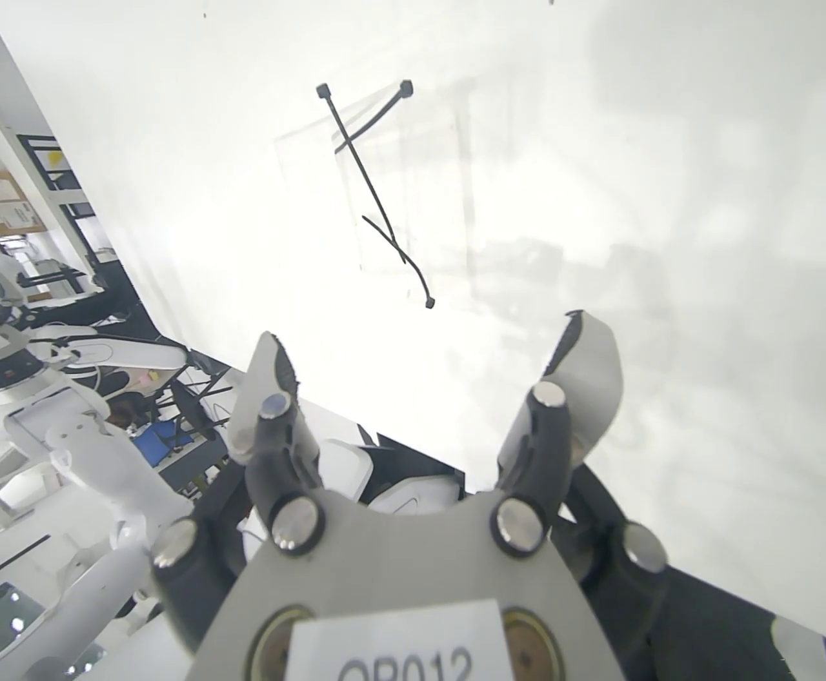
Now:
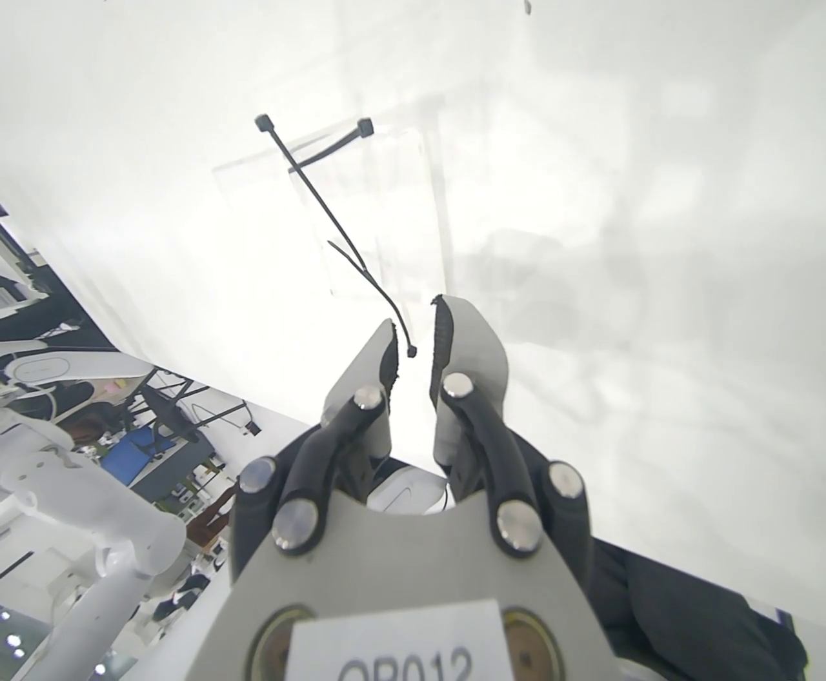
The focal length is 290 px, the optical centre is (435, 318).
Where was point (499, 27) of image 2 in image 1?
[527, 16]
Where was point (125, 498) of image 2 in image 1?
[146, 473]
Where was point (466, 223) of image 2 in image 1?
[489, 195]
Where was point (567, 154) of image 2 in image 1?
[584, 124]
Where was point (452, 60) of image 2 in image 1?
[485, 47]
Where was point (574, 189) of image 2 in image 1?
[589, 156]
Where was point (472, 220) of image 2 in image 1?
[494, 191]
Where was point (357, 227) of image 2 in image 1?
[390, 203]
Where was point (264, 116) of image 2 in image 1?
[324, 85]
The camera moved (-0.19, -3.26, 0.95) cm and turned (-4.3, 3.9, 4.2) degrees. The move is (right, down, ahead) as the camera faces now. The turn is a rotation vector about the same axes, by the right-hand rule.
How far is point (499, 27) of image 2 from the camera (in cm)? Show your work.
In image 1: (527, 16)
Lens distortion: small
Without the rotation = (527, 16) rotated by (4.3, -3.9, -4.2) degrees = (488, -33)
Disparity in y = -33 - 27 = -60 px
Pixels from centre = -33 - 318 = -351 px
Depth = (focal length * move down - pixels from centre * move ahead) / disparity = (290 * (-3.26) - (-351) * 0.95) / (-60) = (-945.4 - (-333.45)) / (-60) = -611.95 / (-60) = 10.2 cm
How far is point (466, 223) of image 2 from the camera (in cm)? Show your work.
In image 1: (489, 195)
Lens distortion: small
Without the rotation = (489, 195) rotated by (4.3, -3.9, -4.2) degrees = (460, 167)
Disparity in y = 167 - 223 = -56 px
Pixels from centre = 167 - 318 = -151 px
Depth = (focal length * move down - pixels from centre * move ahead) / disparity = (290 * (-3.26) - (-151) * 0.95) / (-56) = (-945.4 - (-143.45)) / (-56) = -801.95 / (-56) = 14.3 cm
